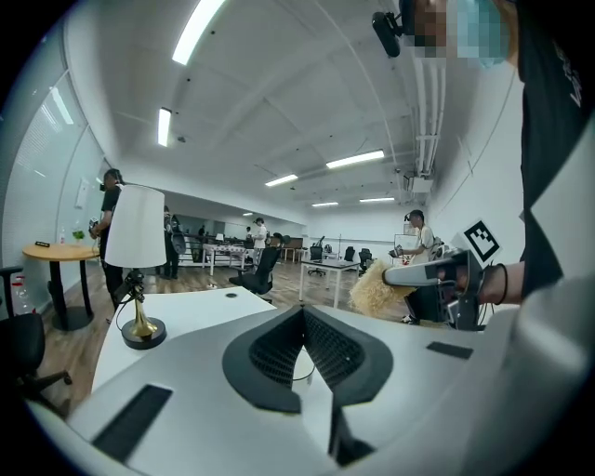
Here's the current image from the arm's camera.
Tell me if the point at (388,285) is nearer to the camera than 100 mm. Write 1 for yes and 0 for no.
0
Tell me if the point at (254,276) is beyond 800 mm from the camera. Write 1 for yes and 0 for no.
1
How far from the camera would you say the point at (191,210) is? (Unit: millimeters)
4545 mm
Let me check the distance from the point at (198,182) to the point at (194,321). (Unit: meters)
4.770 m
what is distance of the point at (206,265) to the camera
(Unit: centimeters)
394.8 cm
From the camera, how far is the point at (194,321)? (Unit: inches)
14.3 in
